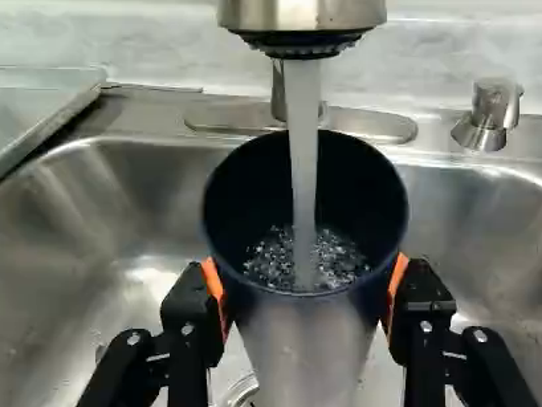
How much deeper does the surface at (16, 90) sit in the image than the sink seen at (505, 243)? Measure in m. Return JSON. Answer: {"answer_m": 0.160}
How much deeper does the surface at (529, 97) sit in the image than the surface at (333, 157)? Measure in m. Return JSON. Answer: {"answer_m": 0.194}
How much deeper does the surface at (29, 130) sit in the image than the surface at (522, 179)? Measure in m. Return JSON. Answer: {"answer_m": 0.059}
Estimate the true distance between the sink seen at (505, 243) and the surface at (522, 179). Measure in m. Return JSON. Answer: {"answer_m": 0.070}
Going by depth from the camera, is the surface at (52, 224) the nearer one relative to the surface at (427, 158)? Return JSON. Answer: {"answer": false}
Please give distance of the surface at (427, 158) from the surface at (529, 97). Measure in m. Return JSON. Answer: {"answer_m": 0.177}
